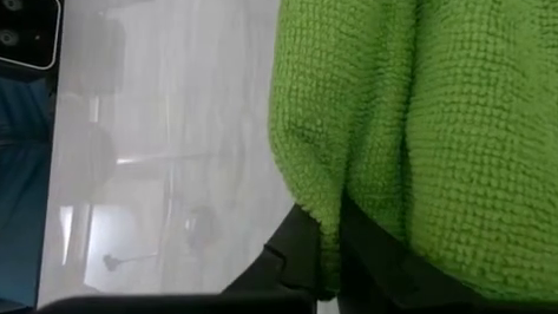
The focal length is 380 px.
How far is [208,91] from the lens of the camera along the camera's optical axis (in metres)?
0.153

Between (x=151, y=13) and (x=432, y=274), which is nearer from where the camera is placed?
(x=432, y=274)

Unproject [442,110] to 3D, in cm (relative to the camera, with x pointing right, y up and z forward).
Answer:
(4.0, 1.1, 9.1)

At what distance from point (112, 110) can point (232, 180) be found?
3.20 inches

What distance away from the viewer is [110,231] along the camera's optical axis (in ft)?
0.597

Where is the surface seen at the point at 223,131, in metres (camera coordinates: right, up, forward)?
(-0.021, 0.010, 0.148)

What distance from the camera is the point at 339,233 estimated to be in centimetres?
8.8

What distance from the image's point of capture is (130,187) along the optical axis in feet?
0.578

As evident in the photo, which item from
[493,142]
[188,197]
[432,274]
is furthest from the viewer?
[188,197]

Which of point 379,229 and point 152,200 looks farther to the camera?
point 152,200

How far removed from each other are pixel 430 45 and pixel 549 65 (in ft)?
0.096

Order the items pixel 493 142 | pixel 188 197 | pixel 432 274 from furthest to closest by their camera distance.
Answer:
pixel 188 197
pixel 493 142
pixel 432 274

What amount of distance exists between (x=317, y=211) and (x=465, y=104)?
43 millimetres

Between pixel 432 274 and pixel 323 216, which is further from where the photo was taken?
pixel 323 216

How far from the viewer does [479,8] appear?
90 millimetres

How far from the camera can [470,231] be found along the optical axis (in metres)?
0.085

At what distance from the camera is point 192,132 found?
0.514 ft

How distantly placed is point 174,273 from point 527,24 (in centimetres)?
14.8

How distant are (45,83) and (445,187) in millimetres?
214

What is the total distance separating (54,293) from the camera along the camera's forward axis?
0.666ft

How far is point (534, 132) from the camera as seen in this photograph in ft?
0.283

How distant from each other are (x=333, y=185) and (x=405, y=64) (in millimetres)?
39

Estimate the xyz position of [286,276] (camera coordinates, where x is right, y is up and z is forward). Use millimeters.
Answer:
(1, -20, 63)
